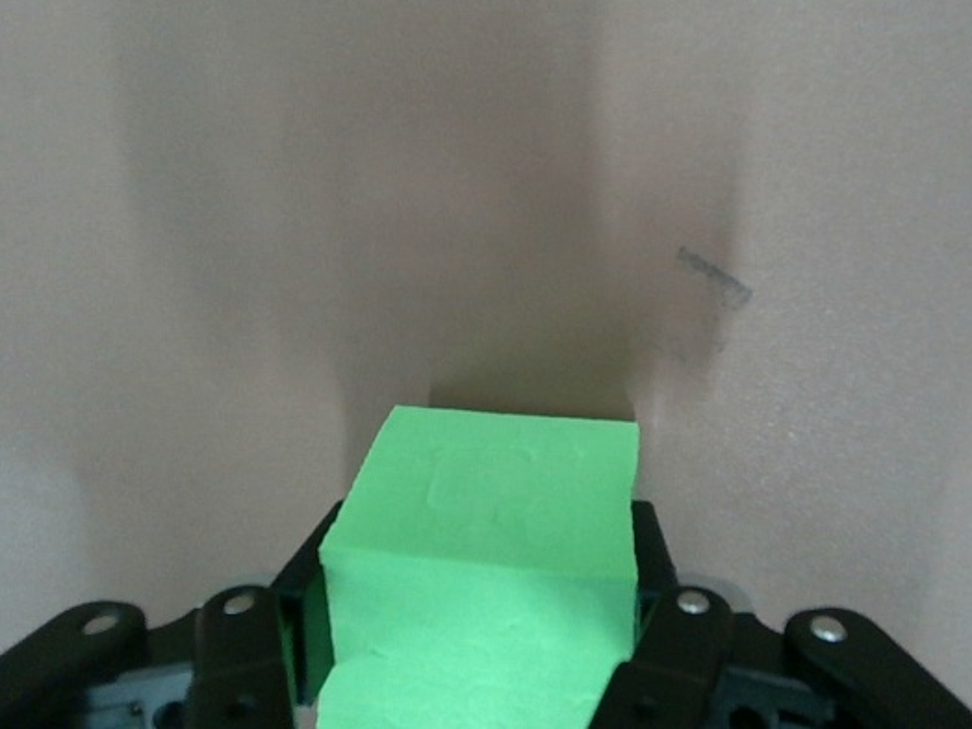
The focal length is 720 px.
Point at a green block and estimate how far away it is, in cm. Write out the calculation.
Location: (479, 562)
Edges: (325, 567), (635, 571)
Apparent size = sqrt((635 - 325)^2 + (571 - 567)^2) = 310 px
Actual size: about 5.3 cm
Distance = focal length * actual size / apparent size = 720 * 5.3 / 310 = 12.3 cm
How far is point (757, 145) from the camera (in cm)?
15.8
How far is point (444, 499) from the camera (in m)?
0.138
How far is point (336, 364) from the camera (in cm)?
18.6
